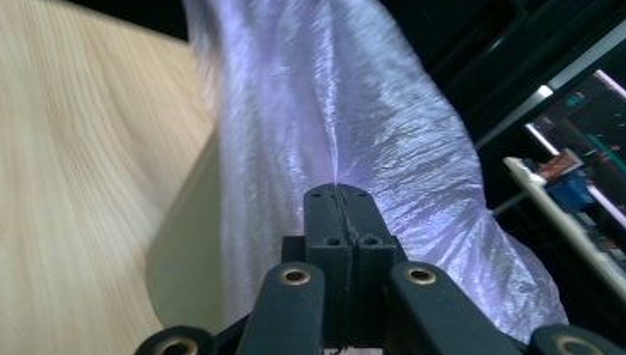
How far does point (x=96, y=200) lie from the point of view of this shot? Give it in metres. It's roughly 0.30m from the lens.
How far does point (x=452, y=299) lie from the point of view of this shot? Give it in metres. It's roughly 0.06m from the lens.
How far does point (x=591, y=67) lie from the point of view of this shot? Give it in metres. It's roughly 1.76m from the lens.
How far does point (x=425, y=53) lie from the point of view of this shot? Give it in metres. It's roughly 1.53m from the lens.
How far does point (x=592, y=57) lie from the point of view of this shot? Give it in metres. It's roughly 1.79m from the lens.
How far does point (x=502, y=93) lie from the point of view of this shot? Give it in metres. It's roughly 2.00m from the lens.
